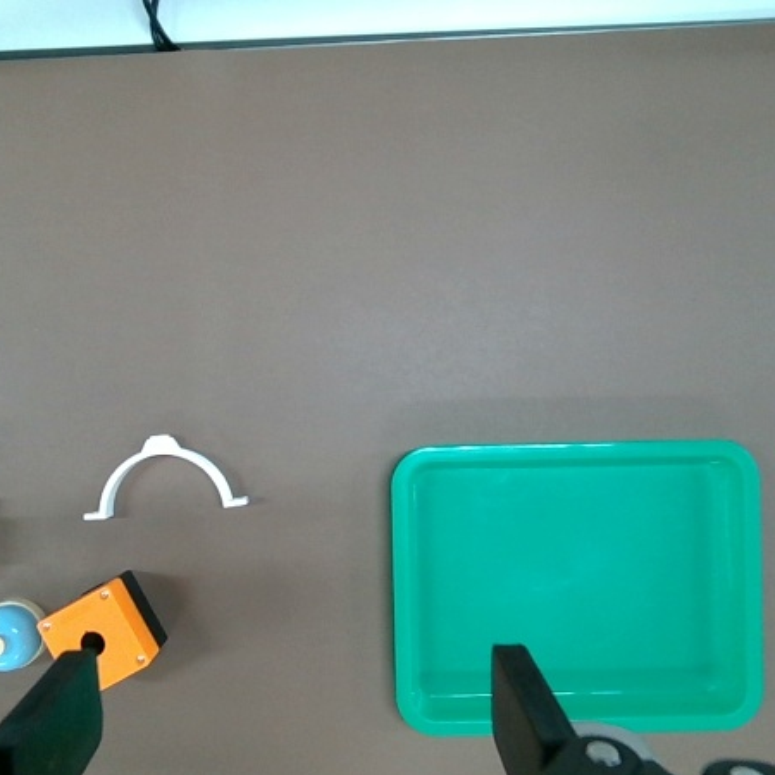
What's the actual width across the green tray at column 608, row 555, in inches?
The green tray at column 608, row 555: about 13.0 in.

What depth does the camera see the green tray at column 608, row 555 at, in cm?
Depth: 62.7 cm.

